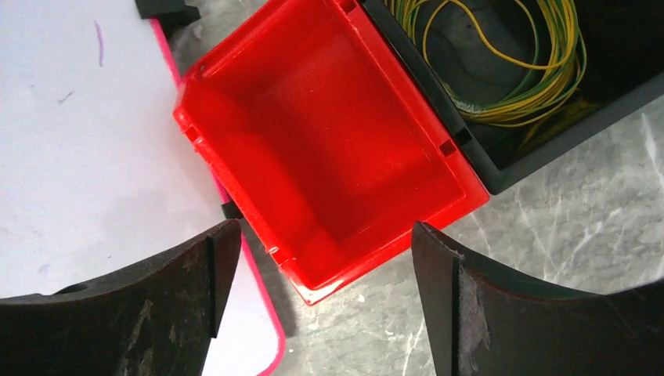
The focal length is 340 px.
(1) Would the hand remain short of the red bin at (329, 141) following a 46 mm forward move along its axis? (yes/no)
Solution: Yes
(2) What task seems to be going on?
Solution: Possibly sorting items into bins.
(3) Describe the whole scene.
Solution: An empty red bin sits on a grey, marbled surface, next to a dark bin holding coiled yellow and green wire. A white panel with a pink edge lies to the left. Two dark gripper fingers reach in from the bottom of the view.
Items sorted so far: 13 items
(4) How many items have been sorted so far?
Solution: So far, 13 items have been sorted.
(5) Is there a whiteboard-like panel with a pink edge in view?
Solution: Yes, a white panel with a pink edge is on the left side.
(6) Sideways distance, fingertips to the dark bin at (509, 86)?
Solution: 124 mm to the right
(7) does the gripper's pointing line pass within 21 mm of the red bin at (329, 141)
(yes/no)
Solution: No
